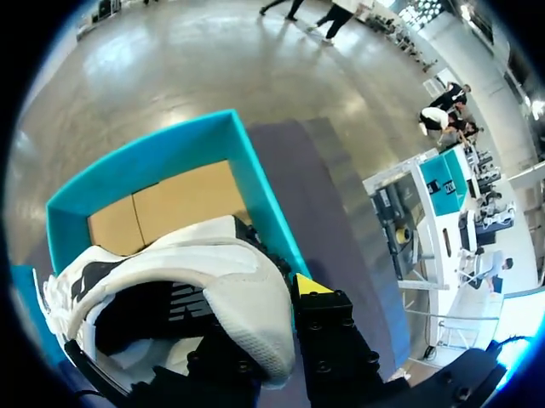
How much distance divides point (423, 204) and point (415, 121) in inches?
119.02

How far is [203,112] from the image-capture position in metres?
1.158

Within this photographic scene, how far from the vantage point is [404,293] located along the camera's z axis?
1.465 metres

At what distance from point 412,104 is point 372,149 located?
2.691 meters

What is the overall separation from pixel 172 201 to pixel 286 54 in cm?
237.0

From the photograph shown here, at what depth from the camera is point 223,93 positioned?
4.096ft

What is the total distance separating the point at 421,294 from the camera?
157.9 cm

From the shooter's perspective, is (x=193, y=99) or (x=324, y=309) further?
(x=193, y=99)

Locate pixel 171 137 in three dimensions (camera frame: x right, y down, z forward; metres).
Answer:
(-0.153, -0.097, 0.194)

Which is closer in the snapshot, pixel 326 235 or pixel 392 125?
pixel 326 235

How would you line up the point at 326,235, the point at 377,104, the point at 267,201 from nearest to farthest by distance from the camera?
the point at 267,201 → the point at 326,235 → the point at 377,104

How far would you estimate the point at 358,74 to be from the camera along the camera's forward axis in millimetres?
2105

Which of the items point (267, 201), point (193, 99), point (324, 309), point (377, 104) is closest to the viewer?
point (324, 309)

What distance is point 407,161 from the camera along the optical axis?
0.739 metres

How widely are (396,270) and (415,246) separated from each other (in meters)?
0.254

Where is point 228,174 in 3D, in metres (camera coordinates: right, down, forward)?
(-0.108, -0.066, 0.331)

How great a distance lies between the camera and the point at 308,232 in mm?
370

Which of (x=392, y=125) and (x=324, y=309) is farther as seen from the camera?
(x=392, y=125)

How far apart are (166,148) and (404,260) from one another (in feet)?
4.475

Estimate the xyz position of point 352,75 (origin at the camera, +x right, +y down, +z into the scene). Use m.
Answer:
(1.042, -2.040, 2.021)

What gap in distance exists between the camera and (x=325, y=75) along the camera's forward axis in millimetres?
1766

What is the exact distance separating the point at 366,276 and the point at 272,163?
359 mm

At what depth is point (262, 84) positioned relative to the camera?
1.402 metres
